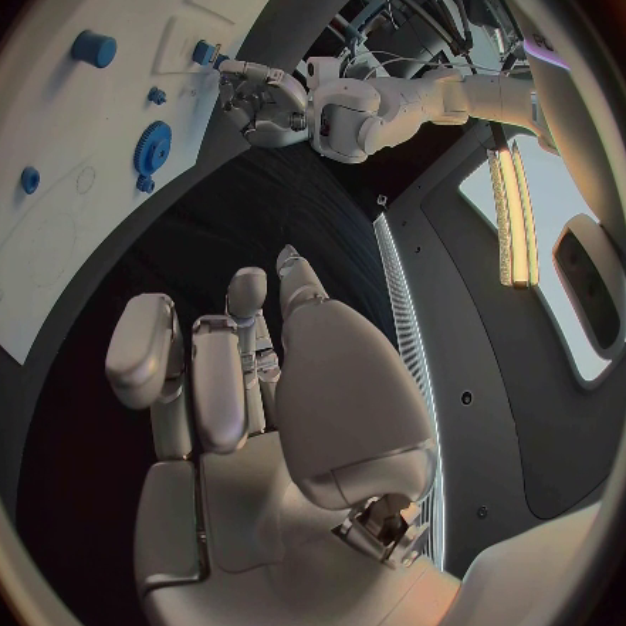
i need the depth for the grey panel at (460, 389)
Options: 1.90 metres | 3.18 metres | 1.13 metres | 5.33 metres
-> 1.13 metres
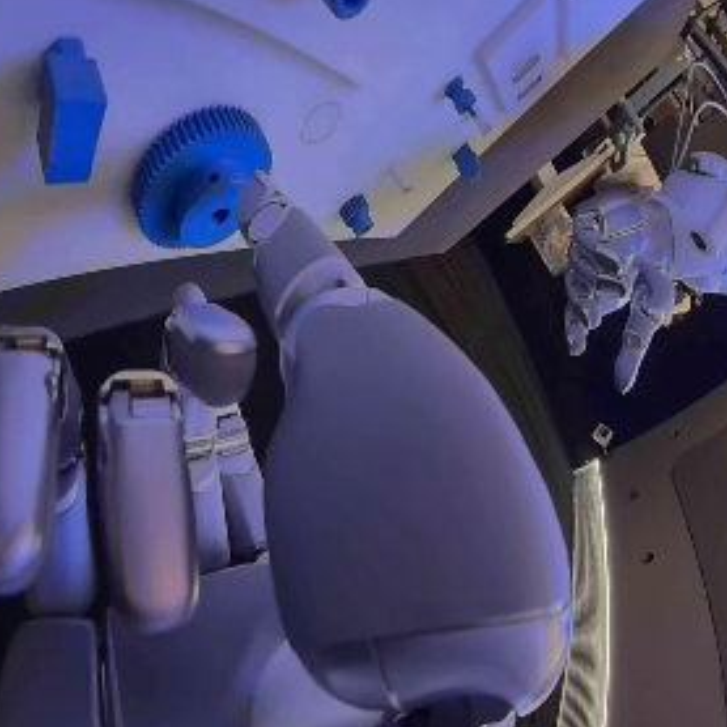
i need the depth for the gear at (200, 176)
Options: 0.03 metres | 0.06 metres | 0.01 metres | 0.11 metres
-> 0.11 metres
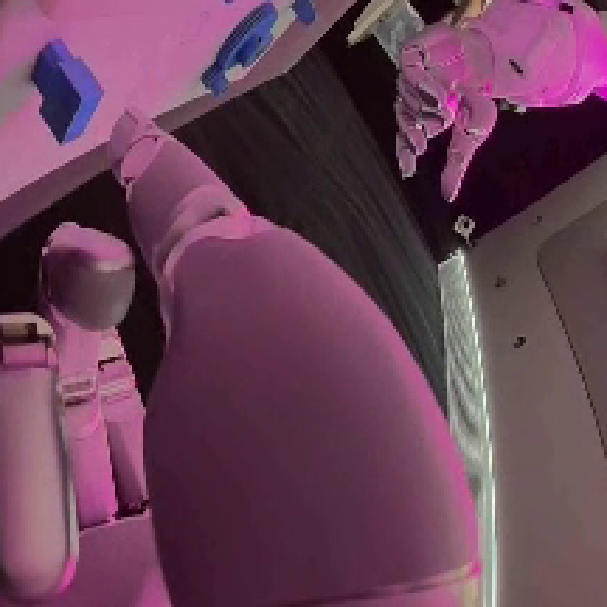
i need the depth for the surface at (476, 209)
Options: 1.74 metres | 3.09 metres
-> 3.09 metres
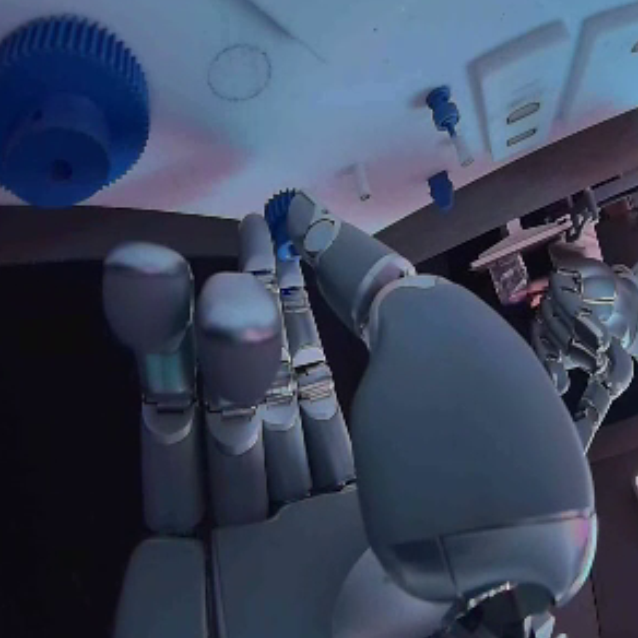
i need the depth for the surface at (346, 206)
Options: 0.24 metres | 0.02 metres | 0.05 metres | 0.11 metres
-> 0.24 metres
